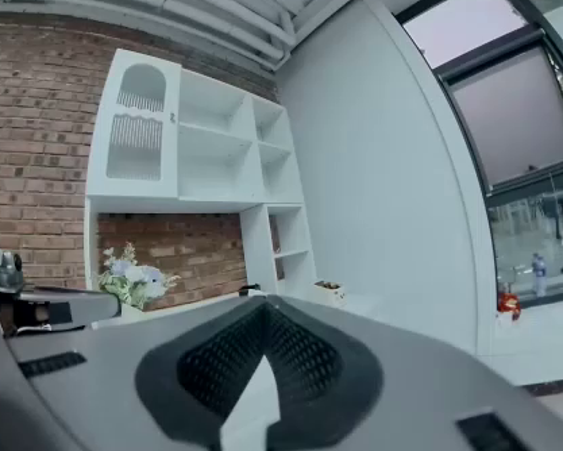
I'd like the distance from the camera to the spot at (430,284). Round it. Reply in plain English.
Approximately 94 centimeters.
depth check: the spot at (130,64) vs the spot at (224,228), which is farther
Reply in plain English.
The spot at (224,228) sits farther back.
Depth reading at the spot at (186,241)? Round it. Reply in plain English.
Around 96 centimeters.
Where along the depth axis is the spot at (370,187), counting from the camera? Round it. Reply in plain English.
I'd say 114 centimeters.
Let me know the depth of the spot at (389,124). Round it. Reply in plain English.
It's about 102 centimeters away.
